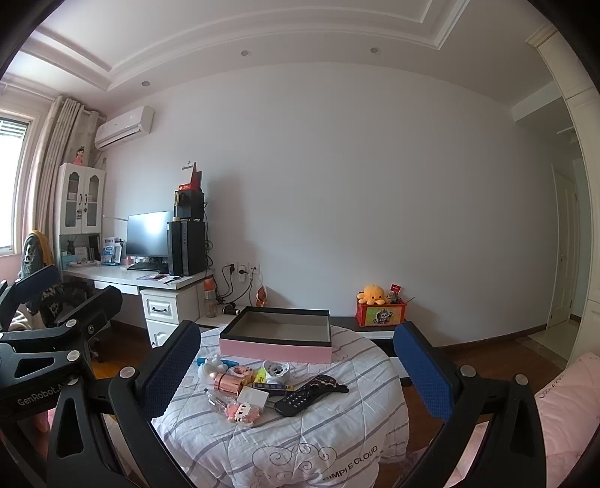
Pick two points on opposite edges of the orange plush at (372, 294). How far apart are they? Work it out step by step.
Physical size ≈ 19.0 cm
Opposite edges: (357, 294), (385, 294)
Size in pixels = 385 - 357 = 28 px
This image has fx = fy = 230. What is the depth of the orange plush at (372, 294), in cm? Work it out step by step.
Distance from the camera = focal length * physical size / size in pixels = 230 * 19.0 / 28 = 156.1 cm
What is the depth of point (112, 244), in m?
1.798
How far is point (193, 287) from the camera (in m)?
1.403
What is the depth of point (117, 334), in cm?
176.4
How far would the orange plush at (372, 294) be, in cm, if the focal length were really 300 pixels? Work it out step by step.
Distance from the camera = focal length * physical size / size in pixels = 300 * 19.0 / 28 = 203.6 cm
